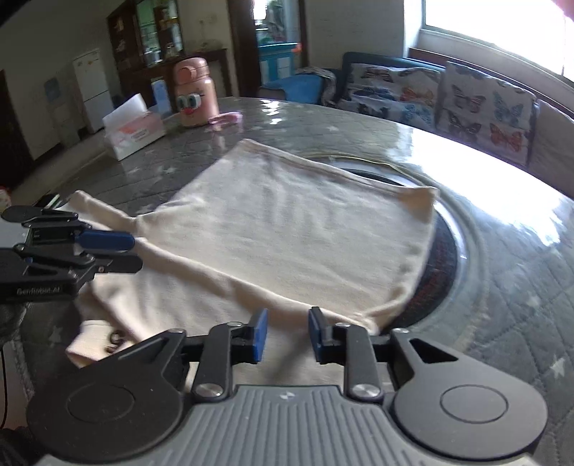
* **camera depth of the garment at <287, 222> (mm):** 263
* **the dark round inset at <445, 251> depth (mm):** 226
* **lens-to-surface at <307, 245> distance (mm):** 240
